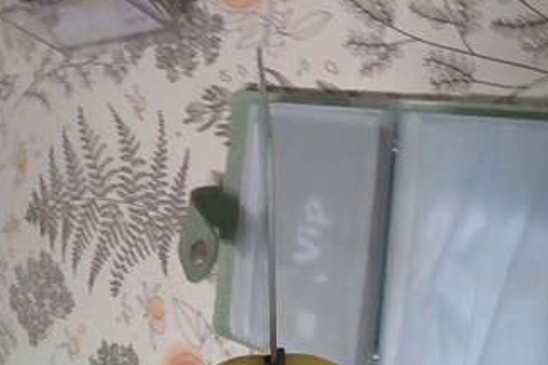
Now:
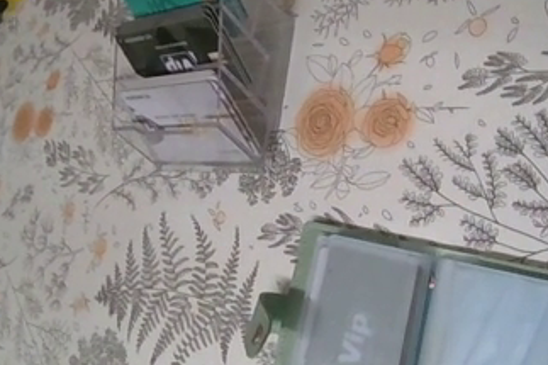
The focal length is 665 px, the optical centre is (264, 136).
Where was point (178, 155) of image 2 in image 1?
[81, 34]
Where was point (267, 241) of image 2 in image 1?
[195, 124]
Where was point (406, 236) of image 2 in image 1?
[357, 92]
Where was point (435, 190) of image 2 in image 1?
[388, 25]
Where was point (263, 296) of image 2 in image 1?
[196, 193]
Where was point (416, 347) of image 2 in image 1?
[381, 231]
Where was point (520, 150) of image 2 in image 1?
out of view
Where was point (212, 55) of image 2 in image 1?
out of view
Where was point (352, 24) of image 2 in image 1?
out of view
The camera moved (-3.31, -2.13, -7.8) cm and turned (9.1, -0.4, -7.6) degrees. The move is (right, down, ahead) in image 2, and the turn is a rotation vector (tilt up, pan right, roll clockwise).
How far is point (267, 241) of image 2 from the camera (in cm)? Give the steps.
In image 1: (195, 124)
Lens distortion: small
Without the rotation = (195, 124) rotated by (-9.1, 0.4, 7.6) degrees = (194, 221)
Shift in x = 194 − 267 = -73 px
Pixels from centre = 194 − 264 = -70 px
Depth = (focal length × move right − pixels from centre × move ahead) ÷ shift = (665 × (-3.31) − (-70) × (-7.8)) ÷ (-73) = (-2201.15 − 546) ÷ (-73) = -2747.15 ÷ (-73) = 37.6 cm
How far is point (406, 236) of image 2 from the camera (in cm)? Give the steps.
In image 1: (357, 92)
Lens distortion: small
Without the rotation = (357, 92) rotated by (-9.1, 0.4, 7.6) degrees = (360, 211)
Shift in x = 360 − 406 = -46 px
Pixels from centre = 360 − 264 = 96 px
Depth = (focal length × move right − pixels from centre × move ahead) ÷ shift = (665 × (-3.31) − 96 × (-7.8)) ÷ (-46) = (-2201.15 − (-748.8)) ÷ (-46) = -1452.35 ÷ (-46) = 31.6 cm
